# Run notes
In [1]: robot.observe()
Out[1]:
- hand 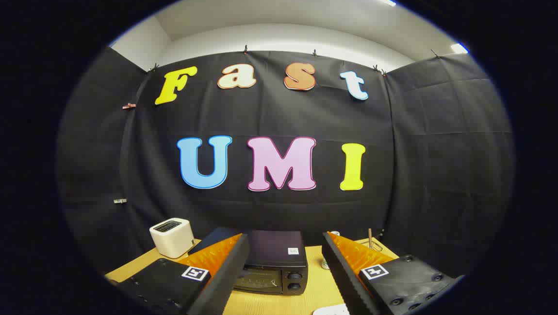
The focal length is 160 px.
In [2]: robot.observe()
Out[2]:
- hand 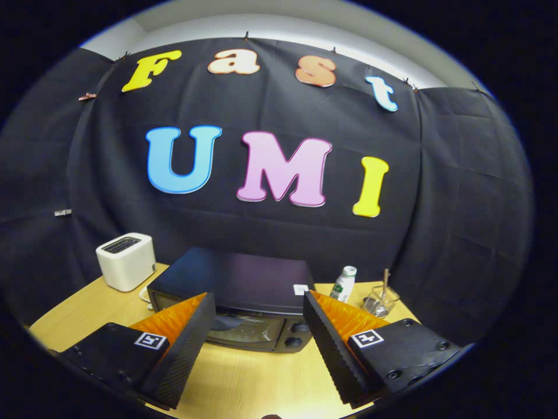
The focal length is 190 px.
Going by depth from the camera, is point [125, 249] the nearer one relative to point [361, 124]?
Yes
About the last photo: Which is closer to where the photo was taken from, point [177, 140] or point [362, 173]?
Point [177, 140]
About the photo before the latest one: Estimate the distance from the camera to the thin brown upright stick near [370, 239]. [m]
0.522 metres
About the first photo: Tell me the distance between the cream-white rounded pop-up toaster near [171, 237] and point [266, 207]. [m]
0.519 metres
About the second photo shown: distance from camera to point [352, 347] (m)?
0.061 metres
